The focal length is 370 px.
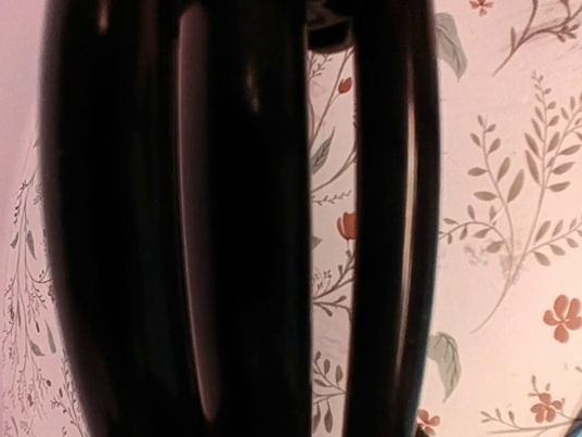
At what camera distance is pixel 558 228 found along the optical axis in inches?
4.41

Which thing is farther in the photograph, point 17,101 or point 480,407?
point 17,101

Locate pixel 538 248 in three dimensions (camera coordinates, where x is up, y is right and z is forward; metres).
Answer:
(-0.011, 0.091, 0.115)

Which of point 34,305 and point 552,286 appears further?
point 34,305

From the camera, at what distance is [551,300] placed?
111 millimetres

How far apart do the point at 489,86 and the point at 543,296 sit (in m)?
0.08

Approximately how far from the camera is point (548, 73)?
0.379ft

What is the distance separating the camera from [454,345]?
12.6 centimetres

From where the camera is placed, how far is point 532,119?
0.12m

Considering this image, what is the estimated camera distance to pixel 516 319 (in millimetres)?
116

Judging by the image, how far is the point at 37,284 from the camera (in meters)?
0.27

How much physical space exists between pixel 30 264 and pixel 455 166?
1.125 ft

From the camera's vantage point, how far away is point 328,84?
160mm

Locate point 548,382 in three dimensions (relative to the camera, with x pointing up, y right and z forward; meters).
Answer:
(-0.061, 0.098, 0.107)

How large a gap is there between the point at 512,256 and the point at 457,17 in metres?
0.10

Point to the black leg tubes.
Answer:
(256, 238)

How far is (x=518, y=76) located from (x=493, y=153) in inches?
1.38
